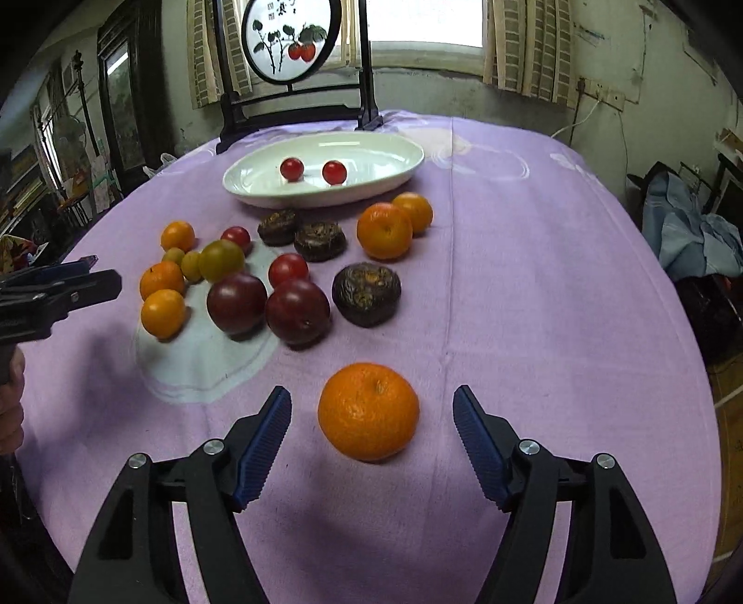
Is the breadth of the big orange at 383,227 smaller than 2 centimetres? True or false?
Answer: false
Depth to the big orange at 383,227, please. (in centimeters)
Answer: 20.6
hey which is further back, the red tomato at 287,267 or the large orange at 367,410
Answer: red tomato
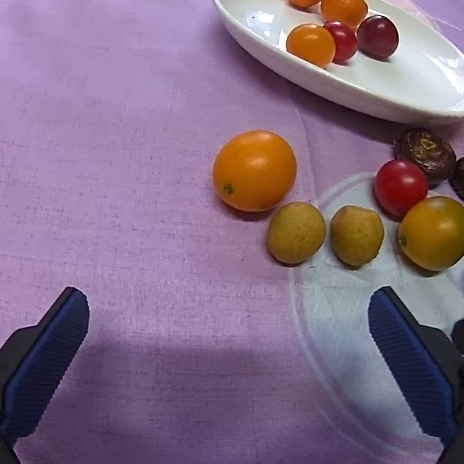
Is the breadth of the yellow-green fruit at 295,234 smaller than 1.6 centimetres? True or false?
Answer: false
Depth to the yellow-green fruit at 295,234, please. (in centimeters)
Answer: 14.7
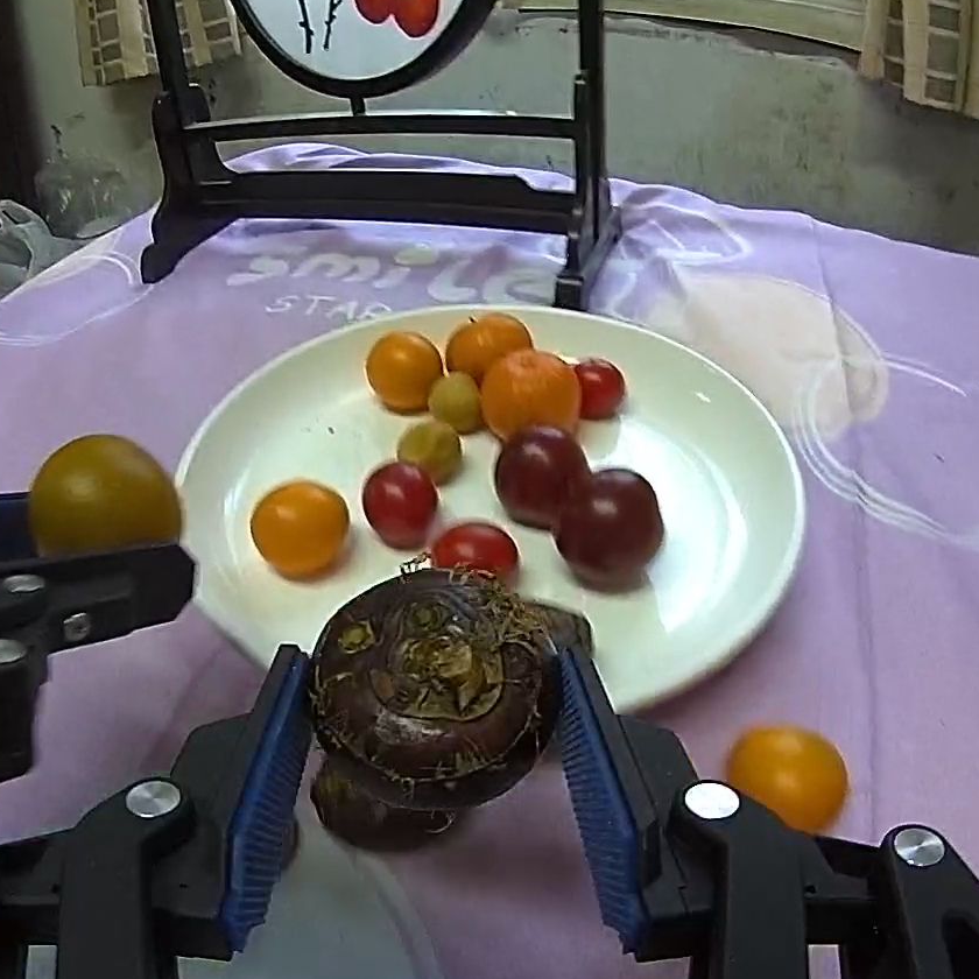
Is the breadth of the smooth orange at 402,365 smaller than 2 centimetres? True or false?
Answer: false
Depth to the smooth orange at 402,365, please. (in centimeters)
Answer: 34.4
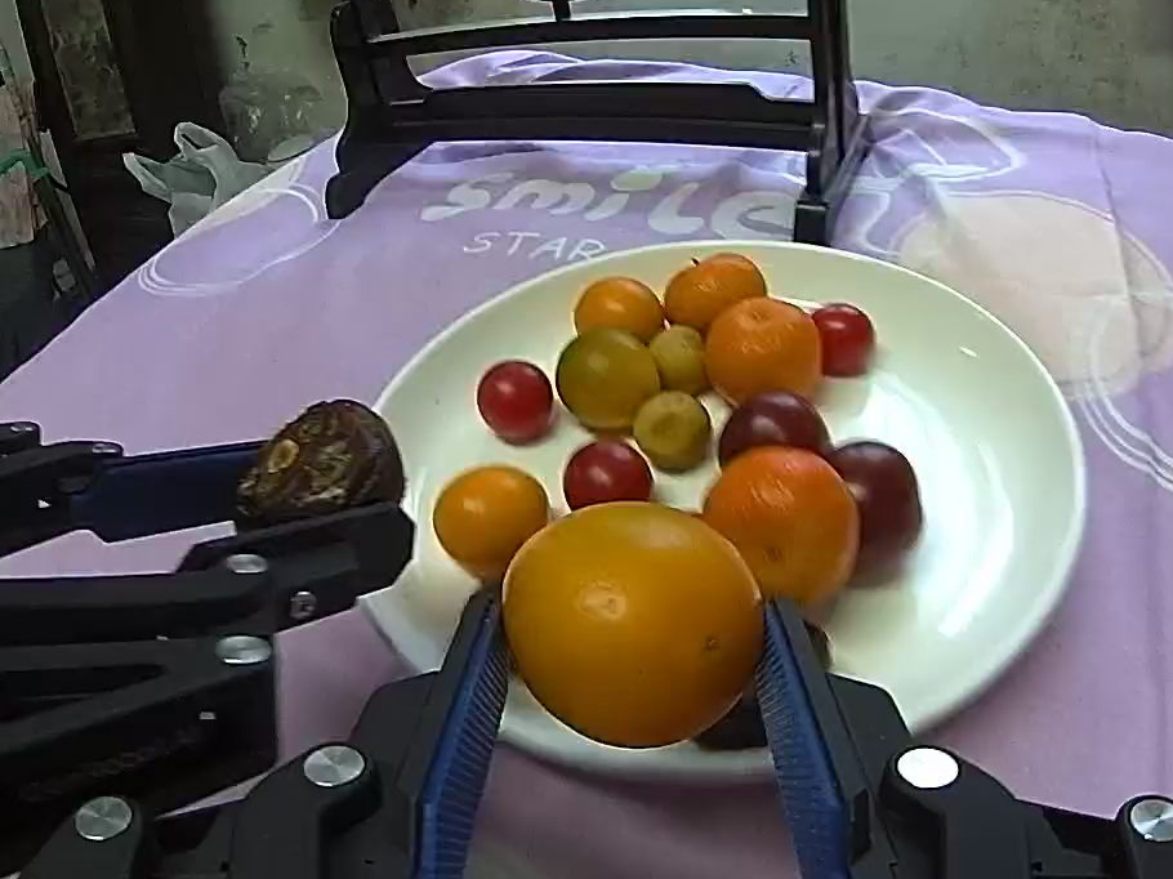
Depth to the smooth orange at 632,623, please. (in centimeters)
Answer: 10.4
